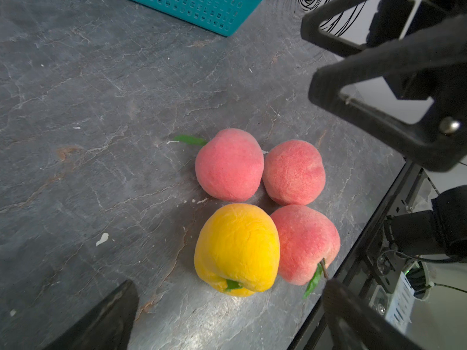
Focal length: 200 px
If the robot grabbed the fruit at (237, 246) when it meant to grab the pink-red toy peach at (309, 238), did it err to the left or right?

Left

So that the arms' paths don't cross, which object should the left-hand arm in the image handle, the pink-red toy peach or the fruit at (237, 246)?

The fruit

